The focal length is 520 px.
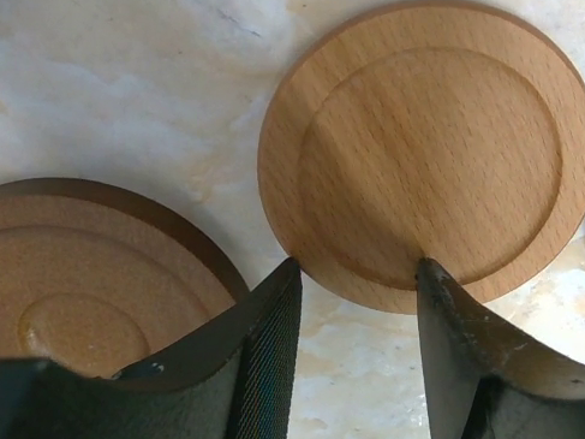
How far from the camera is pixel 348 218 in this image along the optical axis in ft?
0.465

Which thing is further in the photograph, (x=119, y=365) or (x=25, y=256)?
(x=119, y=365)

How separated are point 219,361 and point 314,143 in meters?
0.068

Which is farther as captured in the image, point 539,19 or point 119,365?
point 119,365

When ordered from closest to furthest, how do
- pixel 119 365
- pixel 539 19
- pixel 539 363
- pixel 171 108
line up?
pixel 539 363
pixel 539 19
pixel 171 108
pixel 119 365

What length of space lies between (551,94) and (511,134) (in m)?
0.014

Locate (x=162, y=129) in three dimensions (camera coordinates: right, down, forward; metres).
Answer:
(-0.034, -0.024, 0.144)

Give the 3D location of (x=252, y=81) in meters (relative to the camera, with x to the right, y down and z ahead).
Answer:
(-0.010, -0.035, 0.134)

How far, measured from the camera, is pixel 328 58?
12.2 centimetres

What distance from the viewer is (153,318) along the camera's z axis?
0.164 metres

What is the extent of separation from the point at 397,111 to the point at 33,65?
94mm

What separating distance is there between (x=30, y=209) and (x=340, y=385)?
0.111 metres

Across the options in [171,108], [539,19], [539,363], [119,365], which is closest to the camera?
[539,363]

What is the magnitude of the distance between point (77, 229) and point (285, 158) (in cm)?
6.2

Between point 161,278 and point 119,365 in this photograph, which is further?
point 119,365

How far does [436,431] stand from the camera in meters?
0.111

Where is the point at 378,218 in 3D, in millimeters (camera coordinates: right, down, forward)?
(24, 0, 141)

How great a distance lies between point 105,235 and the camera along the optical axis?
0.495 ft

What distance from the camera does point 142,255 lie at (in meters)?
0.153

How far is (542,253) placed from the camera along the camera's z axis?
0.140 m

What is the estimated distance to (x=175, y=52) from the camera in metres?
0.133

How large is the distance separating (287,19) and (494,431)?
0.331 feet

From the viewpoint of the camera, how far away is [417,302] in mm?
153
